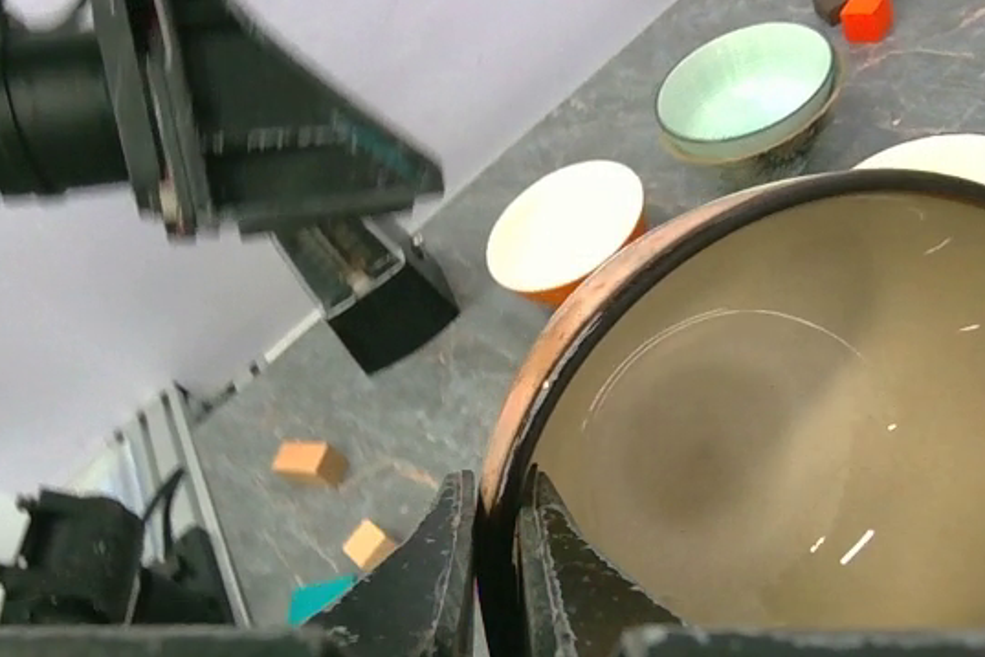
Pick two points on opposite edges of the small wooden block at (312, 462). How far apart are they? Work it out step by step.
True size ~ 5.5 cm
Opposite edges: (276, 458), (347, 466)
Size in the image = sqrt((347 - 276)**2 + (466 - 458)**2) = 71 px
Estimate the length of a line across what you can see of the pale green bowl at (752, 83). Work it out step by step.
True size ~ 11.1 cm
Opposite edges: (659, 124), (836, 58)
Size in the image = sqrt((836 - 659)**2 + (124 - 58)**2) = 189 px
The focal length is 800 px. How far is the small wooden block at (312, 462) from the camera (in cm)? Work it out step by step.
Distance = focal length * true size / size in the image = 800 * 5.5 / 71 = 62.0 cm
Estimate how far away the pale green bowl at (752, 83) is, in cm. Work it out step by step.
Distance = focal length * true size / size in the image = 800 * 11.1 / 189 = 47.0 cm
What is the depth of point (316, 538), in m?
0.567
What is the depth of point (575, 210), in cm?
54.5
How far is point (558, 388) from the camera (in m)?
0.124
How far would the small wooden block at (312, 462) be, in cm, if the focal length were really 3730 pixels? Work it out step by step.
Distance = focal length * true size / size in the image = 3730 * 5.5 / 71 = 288.9 cm
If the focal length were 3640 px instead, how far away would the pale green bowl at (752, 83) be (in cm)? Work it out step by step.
Distance = focal length * true size / size in the image = 3640 * 11.1 / 189 = 213.8 cm
